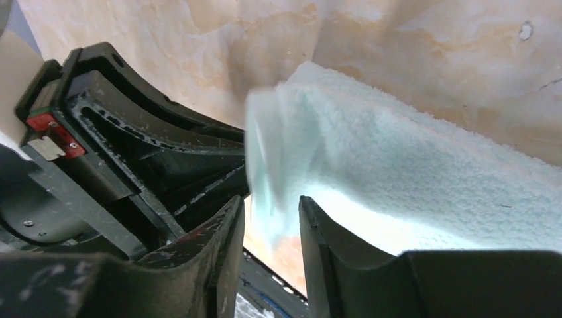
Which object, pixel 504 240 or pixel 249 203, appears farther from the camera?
pixel 249 203

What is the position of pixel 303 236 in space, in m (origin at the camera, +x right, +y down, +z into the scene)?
(0.010, 0.034, 0.130)

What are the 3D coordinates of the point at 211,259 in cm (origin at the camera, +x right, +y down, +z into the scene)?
(-1.8, 2.6, 7.6)

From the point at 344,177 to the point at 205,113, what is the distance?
0.137 metres

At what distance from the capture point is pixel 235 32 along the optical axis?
6.87 inches

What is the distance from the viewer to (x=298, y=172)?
6.37 inches

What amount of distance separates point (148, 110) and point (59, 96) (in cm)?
4.3

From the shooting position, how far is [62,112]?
9.8 cm

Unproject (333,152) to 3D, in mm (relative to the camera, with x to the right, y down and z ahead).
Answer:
(27, -4, 150)

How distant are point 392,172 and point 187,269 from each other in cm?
11.0

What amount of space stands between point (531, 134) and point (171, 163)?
0.159 m

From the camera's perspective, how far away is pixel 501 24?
0.330 ft

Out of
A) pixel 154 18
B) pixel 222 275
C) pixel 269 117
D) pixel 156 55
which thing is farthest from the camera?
pixel 156 55

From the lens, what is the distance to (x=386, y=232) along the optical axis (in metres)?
0.165

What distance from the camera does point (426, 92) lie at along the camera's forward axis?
0.418ft

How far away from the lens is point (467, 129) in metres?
0.125

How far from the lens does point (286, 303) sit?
342 millimetres

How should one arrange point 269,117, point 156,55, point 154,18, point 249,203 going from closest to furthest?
point 269,117
point 154,18
point 156,55
point 249,203

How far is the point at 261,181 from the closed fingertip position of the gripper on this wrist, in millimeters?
18

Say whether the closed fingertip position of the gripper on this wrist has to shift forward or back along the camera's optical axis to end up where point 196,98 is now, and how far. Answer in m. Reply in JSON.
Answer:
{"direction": "forward", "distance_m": 0.086}

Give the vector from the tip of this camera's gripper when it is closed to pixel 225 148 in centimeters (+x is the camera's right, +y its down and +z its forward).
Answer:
(-2.6, -2.7, 0.3)

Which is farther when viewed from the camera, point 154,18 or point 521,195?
point 154,18

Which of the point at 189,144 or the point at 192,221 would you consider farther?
the point at 192,221

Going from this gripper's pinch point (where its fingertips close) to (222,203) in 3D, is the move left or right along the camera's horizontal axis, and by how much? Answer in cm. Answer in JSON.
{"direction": "left", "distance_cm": 3.1}

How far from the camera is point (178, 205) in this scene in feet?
0.508

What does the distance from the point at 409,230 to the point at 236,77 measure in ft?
0.467
